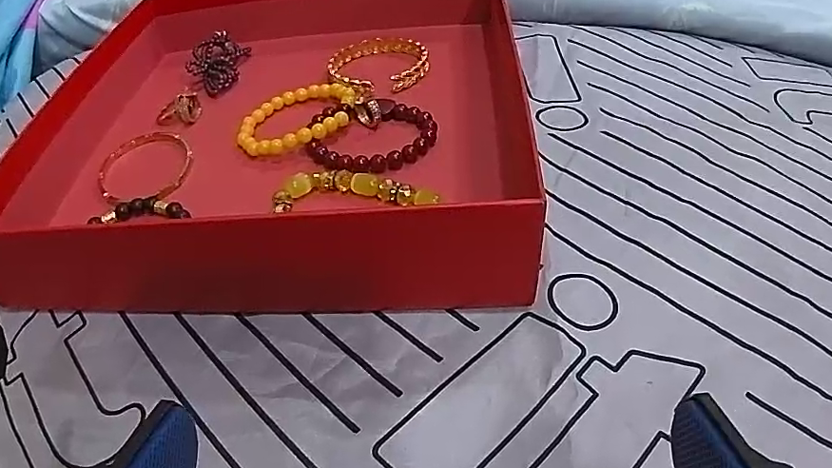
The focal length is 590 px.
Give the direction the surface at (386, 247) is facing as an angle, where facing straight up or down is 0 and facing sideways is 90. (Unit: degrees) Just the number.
87
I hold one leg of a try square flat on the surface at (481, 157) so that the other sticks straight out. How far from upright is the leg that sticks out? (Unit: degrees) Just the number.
4
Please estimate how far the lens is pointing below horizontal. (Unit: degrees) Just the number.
45
